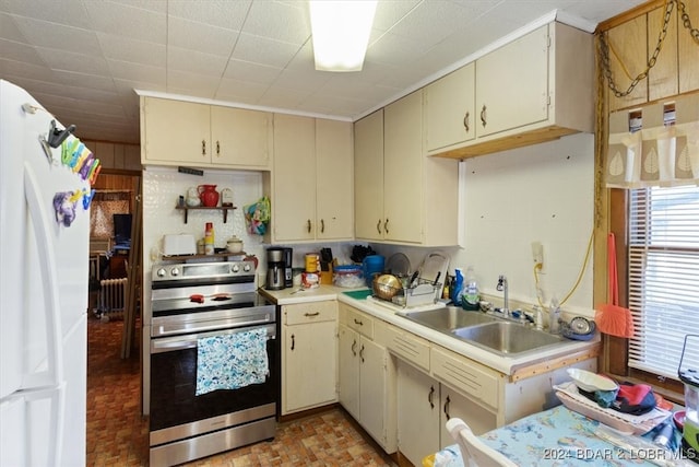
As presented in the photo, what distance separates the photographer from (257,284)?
306 centimetres

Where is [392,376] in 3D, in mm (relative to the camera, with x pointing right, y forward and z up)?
(259, 2230, -860)

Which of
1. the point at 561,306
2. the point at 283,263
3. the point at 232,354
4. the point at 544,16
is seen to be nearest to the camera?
the point at 544,16

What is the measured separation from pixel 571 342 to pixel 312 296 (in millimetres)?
1624

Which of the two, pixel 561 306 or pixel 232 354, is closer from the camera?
pixel 561 306

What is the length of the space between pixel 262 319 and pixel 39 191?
1.77m

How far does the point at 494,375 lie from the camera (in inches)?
59.1

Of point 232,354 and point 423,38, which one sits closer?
point 423,38

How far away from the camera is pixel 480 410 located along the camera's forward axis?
1667 millimetres

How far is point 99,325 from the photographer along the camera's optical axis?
17.0 feet

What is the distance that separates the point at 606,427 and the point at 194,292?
2389 millimetres

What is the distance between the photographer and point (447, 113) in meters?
2.14

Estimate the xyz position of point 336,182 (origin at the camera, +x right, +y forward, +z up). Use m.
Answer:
(-0.11, 3.13, 0.43)

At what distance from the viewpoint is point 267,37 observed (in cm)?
175

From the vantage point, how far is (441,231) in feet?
7.97

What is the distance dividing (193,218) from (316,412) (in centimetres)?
177

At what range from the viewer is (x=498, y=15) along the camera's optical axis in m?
1.59

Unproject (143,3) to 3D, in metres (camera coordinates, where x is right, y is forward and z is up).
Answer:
(-0.83, 1.49, 0.92)

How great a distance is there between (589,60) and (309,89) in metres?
1.56

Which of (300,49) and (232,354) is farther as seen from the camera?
(232,354)

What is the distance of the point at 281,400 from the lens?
2617mm

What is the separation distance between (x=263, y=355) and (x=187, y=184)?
58.1 inches

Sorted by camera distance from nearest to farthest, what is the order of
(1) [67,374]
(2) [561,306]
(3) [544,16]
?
(1) [67,374] → (3) [544,16] → (2) [561,306]
